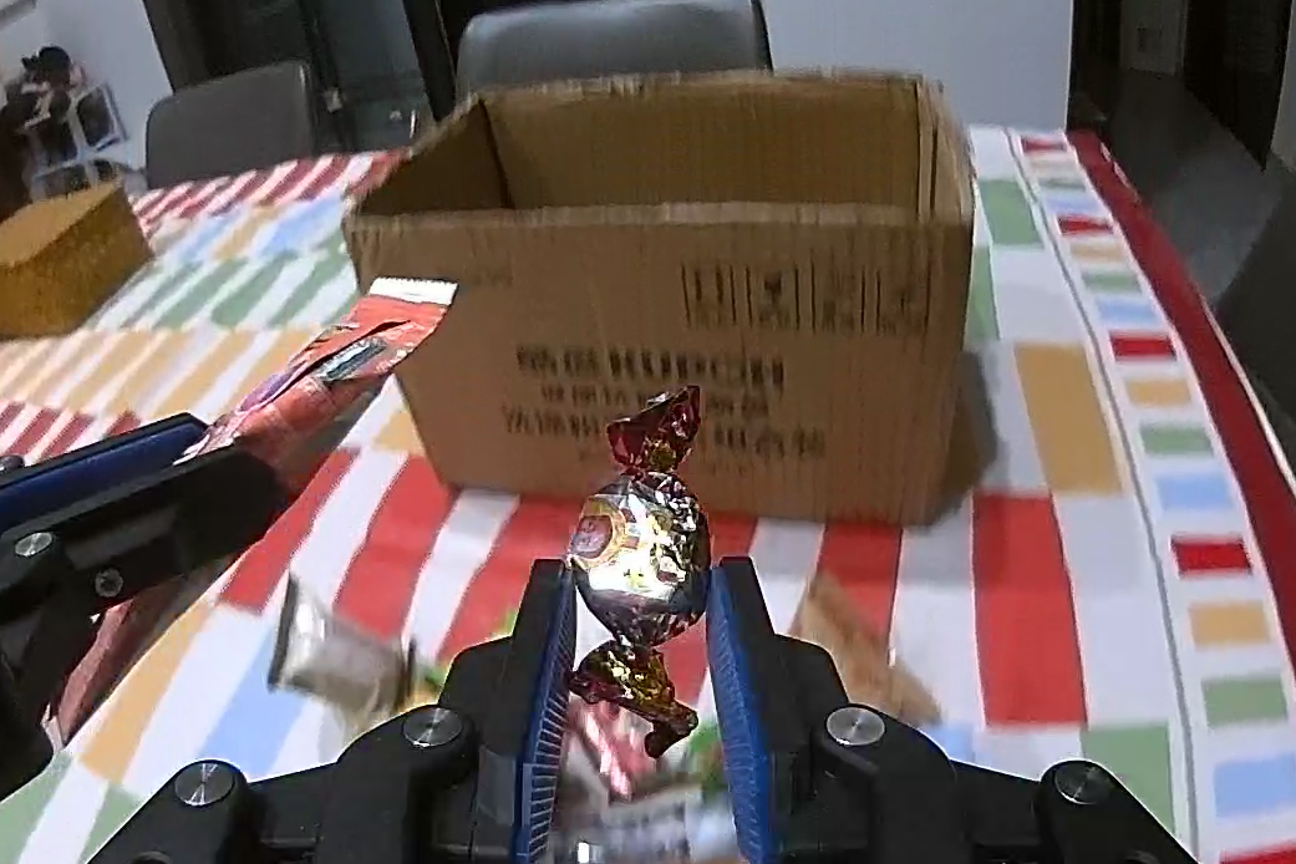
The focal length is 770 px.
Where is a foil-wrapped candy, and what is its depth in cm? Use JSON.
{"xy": [641, 543], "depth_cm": 11.5}
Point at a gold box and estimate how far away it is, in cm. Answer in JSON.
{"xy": [49, 257], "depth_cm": 56.9}
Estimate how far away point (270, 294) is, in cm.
57.2
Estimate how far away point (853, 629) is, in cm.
23.9
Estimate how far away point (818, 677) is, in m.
0.09
